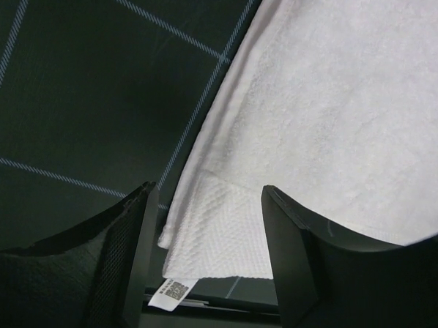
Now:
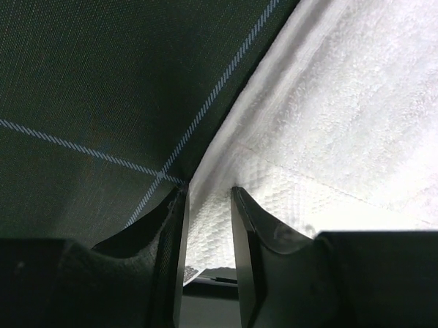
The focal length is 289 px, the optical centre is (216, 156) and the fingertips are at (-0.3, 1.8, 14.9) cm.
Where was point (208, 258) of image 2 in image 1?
[192, 269]
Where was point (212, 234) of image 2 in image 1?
[193, 248]
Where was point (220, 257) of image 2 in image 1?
[202, 267]
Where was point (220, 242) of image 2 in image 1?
[200, 254]
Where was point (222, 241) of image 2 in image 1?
[202, 253]
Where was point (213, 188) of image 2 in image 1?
[189, 206]
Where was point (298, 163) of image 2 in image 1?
[248, 181]
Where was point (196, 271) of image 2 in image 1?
[186, 287]
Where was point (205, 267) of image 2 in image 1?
[192, 279]
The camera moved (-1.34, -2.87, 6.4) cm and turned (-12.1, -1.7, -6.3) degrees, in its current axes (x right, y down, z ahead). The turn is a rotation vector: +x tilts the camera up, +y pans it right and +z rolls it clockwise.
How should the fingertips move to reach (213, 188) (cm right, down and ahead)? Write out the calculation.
In image 1: (189, 206)
Lens distortion: small
Without the rotation = (189, 206) rotated by (12.1, 1.7, 6.3) degrees = (196, 142)
Disparity in y = 142 - 188 = -46 px
Pixels from centre = 142 - 156 = -14 px
Depth = (focal length · move down - pixels from centre · move ahead) / disparity = (289 · (-2.87) - (-14) · 6.4) / (-46) = (-829.43 - (-89.6)) / (-46) = -739.83 / (-46) = 16.1 cm
Right of the camera = (x - centre x) · depth / focal length = (213 - 216) · 16.1 / 289 = -0.2 cm
Down from the camera = (y - centre y) · depth / focal length = (188 - 156) · 16.1 / 289 = 1.8 cm
From the fingertips = (right, down, depth) - fingertips = (-0.2, 1.8, 16.1) - (-0.3, 1.8, 14.9) = (0.1, 0.0, 1.2) cm
Would closing now pinch that exact spot? maybe
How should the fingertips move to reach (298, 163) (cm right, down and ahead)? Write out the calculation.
In image 1: (248, 181)
Lens distortion: small
Without the rotation = (248, 181) rotated by (12.1, 1.7, 6.3) degrees = (257, 124)
Disparity in x = 257 - 298 = -41 px
Pixels from centre = 257 - 216 = 41 px
Depth = (focal length · move right - pixels from centre · move ahead) / disparity = (289 · (-1.34) - 41 · 6.4) / (-41) = (-387.26 - 262.4) / (-41) = -649.66 / (-41) = 15.8 cm
Right of the camera = (x - centre x) · depth / focal length = (298 - 216) · 15.8 / 289 = 4.5 cm
Down from the camera = (y - centre y) · depth / focal length = (163 - 156) · 15.8 / 289 = 0.4 cm
From the fingertips = (right, down, depth) - fingertips = (4.5, 0.4, 15.8) - (-0.3, 1.8, 14.9) = (4.8, -1.4, 0.9) cm
Would closing now pinch that exact spot? no
